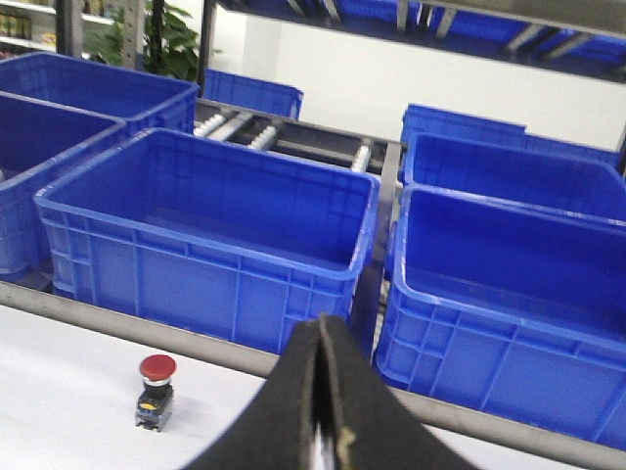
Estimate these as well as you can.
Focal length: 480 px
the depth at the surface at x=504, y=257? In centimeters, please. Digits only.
78.2

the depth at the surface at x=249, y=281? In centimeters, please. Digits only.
57.9

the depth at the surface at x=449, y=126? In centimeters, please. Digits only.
163.8

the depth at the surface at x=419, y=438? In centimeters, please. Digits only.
6.8

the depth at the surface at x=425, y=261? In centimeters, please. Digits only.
81.8

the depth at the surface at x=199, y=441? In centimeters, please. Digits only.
51.7

